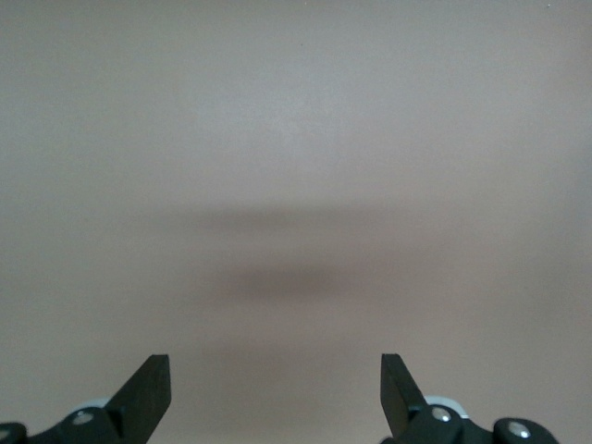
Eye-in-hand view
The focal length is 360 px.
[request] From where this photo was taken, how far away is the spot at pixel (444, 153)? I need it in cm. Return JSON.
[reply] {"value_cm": 43.9}
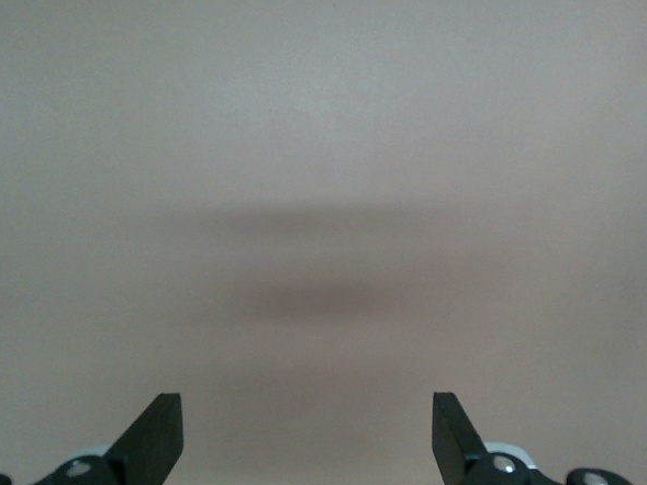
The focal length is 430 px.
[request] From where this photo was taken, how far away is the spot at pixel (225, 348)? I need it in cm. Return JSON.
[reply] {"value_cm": 48.5}
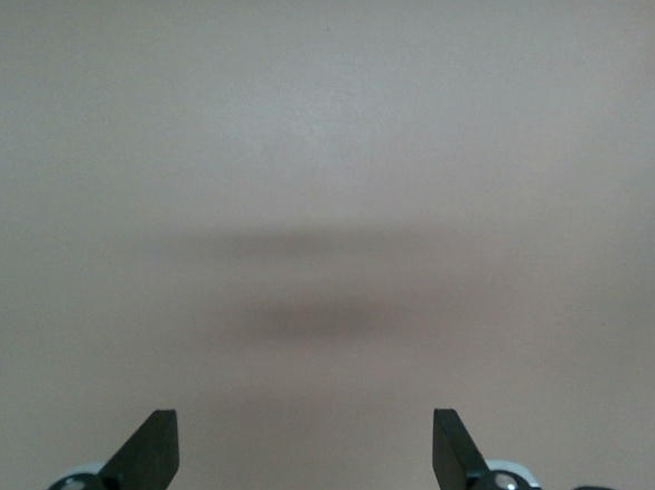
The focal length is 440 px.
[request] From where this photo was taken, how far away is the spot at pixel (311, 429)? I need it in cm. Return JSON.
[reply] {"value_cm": 48.7}
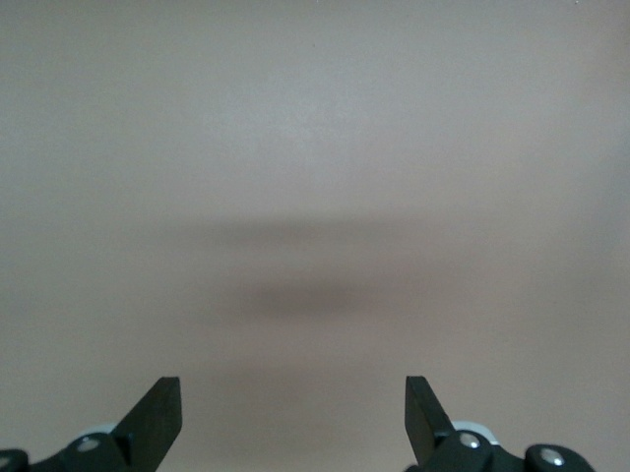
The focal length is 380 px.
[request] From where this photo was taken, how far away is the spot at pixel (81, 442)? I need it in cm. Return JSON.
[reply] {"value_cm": 10.4}
